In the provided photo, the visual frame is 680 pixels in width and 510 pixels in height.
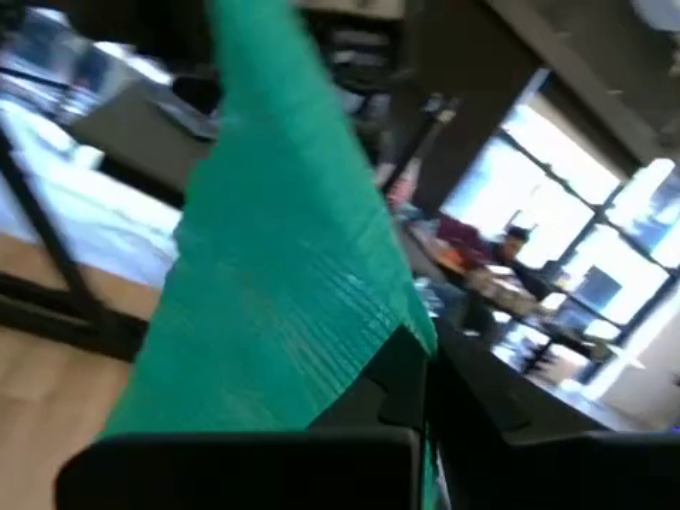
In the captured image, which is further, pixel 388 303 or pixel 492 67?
pixel 492 67

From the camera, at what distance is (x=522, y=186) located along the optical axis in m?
3.644

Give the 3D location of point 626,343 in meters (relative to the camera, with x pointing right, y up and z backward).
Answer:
(2.754, -0.852, -4.129)

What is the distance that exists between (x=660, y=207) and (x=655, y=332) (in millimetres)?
1166

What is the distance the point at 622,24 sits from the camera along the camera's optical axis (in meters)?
3.123

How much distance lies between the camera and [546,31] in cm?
311.3

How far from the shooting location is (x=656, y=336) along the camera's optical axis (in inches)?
155.44

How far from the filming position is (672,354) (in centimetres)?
390.1

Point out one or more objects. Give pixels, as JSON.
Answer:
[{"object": "cloth", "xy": [278, 284]}]

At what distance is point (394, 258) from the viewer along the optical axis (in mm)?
104

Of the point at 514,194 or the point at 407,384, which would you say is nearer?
the point at 407,384

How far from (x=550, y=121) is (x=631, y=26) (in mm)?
844

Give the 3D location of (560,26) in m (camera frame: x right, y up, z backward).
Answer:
(1.566, 1.630, -3.105)

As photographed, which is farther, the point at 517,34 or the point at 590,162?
the point at 590,162

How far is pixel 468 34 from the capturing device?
311.7 centimetres

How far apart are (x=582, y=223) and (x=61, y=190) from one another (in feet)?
12.296

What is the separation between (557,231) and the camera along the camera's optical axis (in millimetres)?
3819

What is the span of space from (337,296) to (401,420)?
0.050 meters
